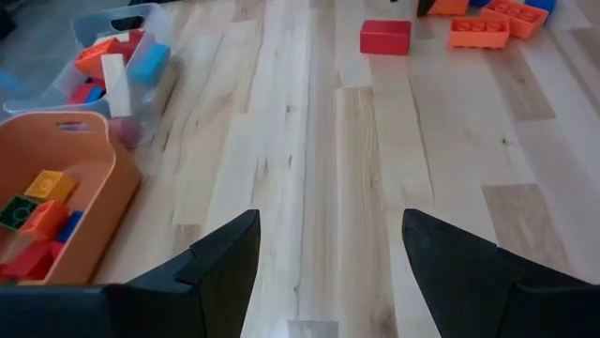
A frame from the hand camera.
**Question:** Is the statement 'the small red block near (384, 34) is to the right of the gripper, as the camera sees it' false or true?
A: true
B: false
**Answer:** A: true

**Question:** If the small red block near (384, 34) tows the small orange-red block near (49, 217) behind it, which way is the pair heading in the image, right or left?
A: left
B: right
**Answer:** B: right

**Question:** After the wrist spins the camera 360 degrees about its viewing axis, where does the small orange-red block near (49, 217) appear, right or left?
A: right
B: left
**Answer:** B: left

